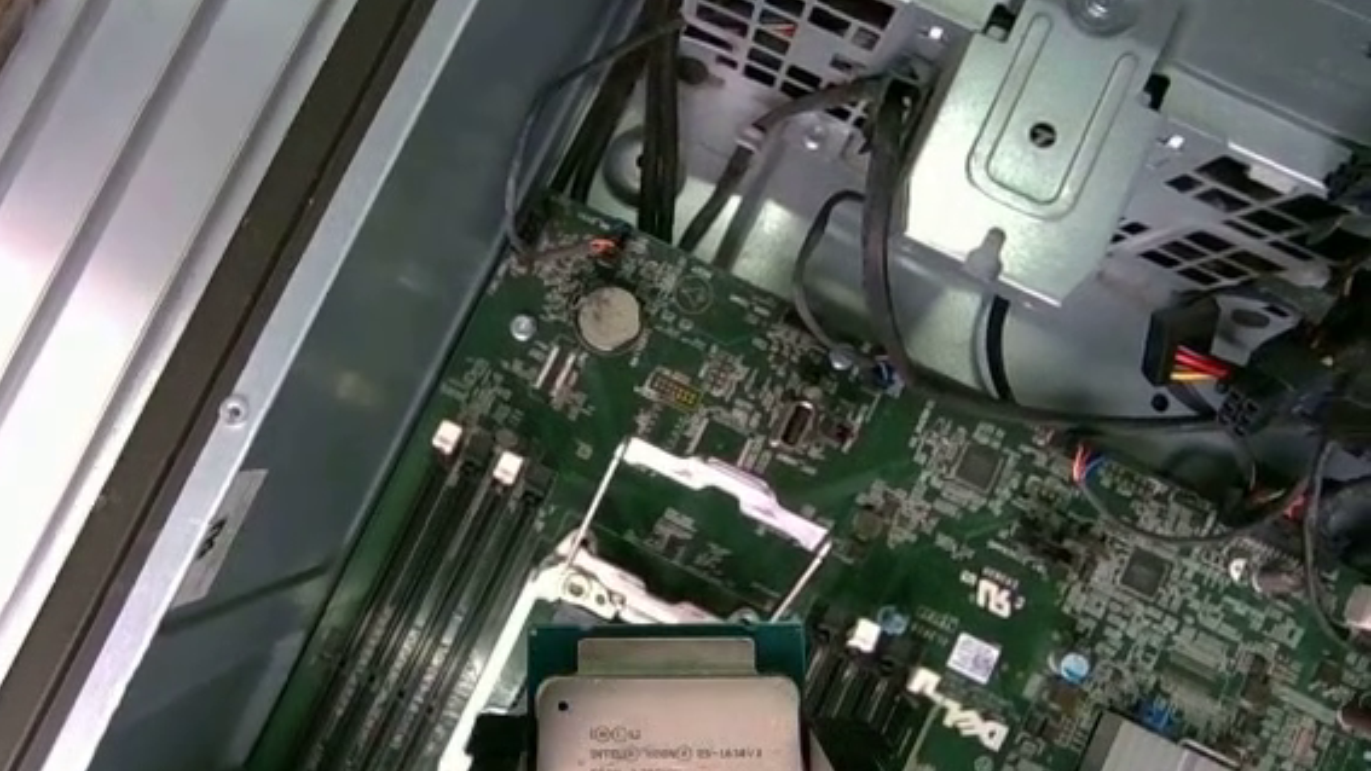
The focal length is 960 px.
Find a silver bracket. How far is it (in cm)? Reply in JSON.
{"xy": [1040, 138], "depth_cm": 22.3}
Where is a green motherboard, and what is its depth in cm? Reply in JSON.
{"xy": [987, 619], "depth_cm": 29.0}
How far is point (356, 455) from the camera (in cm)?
26.3
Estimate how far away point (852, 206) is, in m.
0.317
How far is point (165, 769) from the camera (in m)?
0.242
